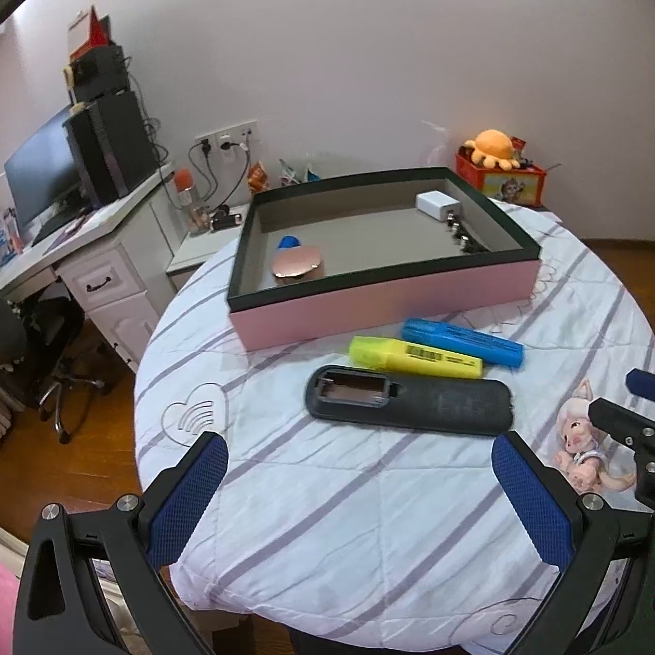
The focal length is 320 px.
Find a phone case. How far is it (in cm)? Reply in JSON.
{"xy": [409, 400], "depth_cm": 21.4}
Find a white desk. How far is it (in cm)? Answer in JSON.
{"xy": [95, 244], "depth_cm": 65.5}
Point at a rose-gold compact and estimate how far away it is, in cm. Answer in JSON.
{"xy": [296, 263], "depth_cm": 26.2}
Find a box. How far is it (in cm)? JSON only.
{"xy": [391, 304], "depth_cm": 26.5}
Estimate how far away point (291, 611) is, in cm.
13.5
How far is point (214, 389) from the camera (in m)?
0.245
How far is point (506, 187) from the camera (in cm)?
101.5
